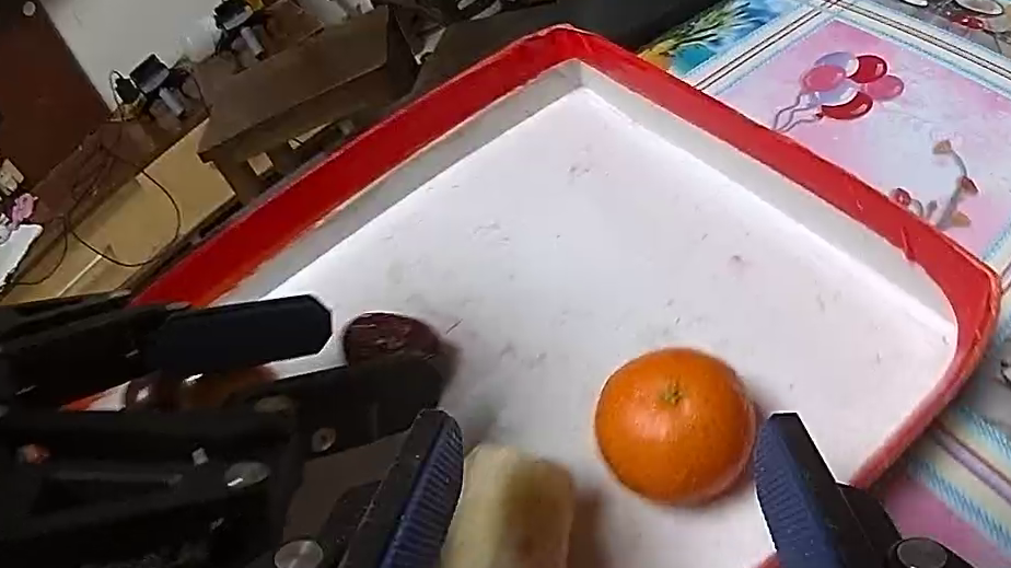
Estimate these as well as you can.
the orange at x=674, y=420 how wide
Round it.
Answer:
About 4cm across.
